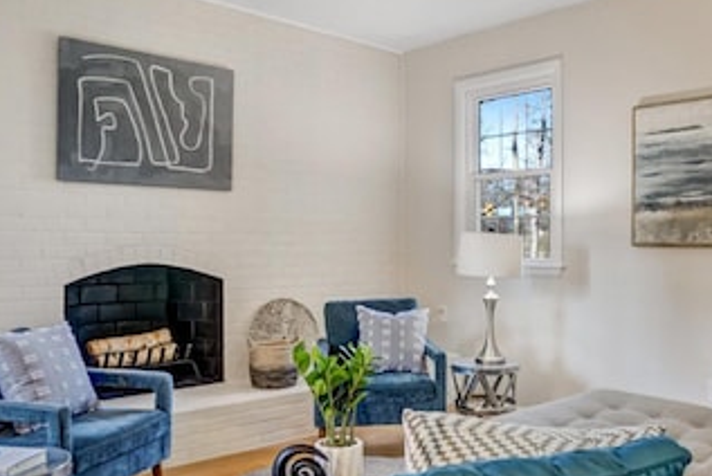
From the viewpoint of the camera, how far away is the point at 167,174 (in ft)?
13.6

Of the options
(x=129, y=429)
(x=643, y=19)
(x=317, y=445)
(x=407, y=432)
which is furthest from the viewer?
(x=643, y=19)

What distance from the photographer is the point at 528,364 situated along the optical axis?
4.34 m

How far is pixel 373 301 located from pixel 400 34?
1.91m

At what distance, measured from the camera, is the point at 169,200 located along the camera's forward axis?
4177 mm

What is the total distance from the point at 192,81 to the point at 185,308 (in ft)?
4.44

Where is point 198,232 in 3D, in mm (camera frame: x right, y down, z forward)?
(-900, -31, 4283)

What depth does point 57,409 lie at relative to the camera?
2554 mm

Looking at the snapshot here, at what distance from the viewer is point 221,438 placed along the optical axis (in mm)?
3967

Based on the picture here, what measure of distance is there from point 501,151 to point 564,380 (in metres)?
1.58

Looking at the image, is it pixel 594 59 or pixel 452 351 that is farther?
pixel 452 351

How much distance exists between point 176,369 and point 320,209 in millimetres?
1361

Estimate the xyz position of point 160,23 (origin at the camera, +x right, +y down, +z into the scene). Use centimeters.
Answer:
(-107, -121, 414)

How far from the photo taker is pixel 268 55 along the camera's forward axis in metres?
4.58

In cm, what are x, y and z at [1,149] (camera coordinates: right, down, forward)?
(-169, -43, 367)

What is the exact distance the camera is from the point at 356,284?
197 inches

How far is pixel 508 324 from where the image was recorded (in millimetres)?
4476

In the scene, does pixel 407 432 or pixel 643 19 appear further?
pixel 643 19

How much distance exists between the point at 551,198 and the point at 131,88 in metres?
2.51

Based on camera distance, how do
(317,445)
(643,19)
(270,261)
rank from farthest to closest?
(270,261) > (643,19) > (317,445)

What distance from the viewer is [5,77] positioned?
12.1ft

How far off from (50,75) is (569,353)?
10.6 feet
